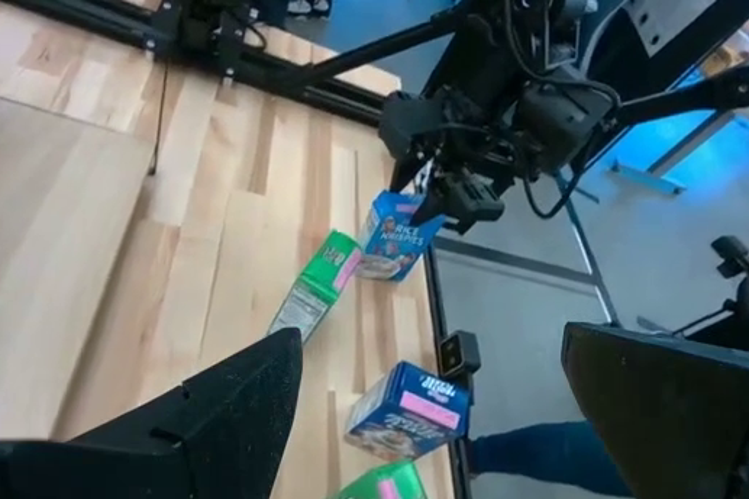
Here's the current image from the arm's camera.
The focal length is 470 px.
Query: Operator here: in the gripper camera, should I jog up or down to aim at the blue box at (407, 415)?
Result: down
Query: Looking at the image, is the green cereal box at (317, 287) situated on the gripper's left or right?
Result: left
Query: How far in front of the tool tip does the green cereal box at (317, 287) sit along the gripper's axis, ignoring sideways offset (centimetres)? Number only.
Result: 29.2
Query: How far forward until the jaws are level with the blue box at (407, 415) (centimetres)? Number only.
Result: 24.3
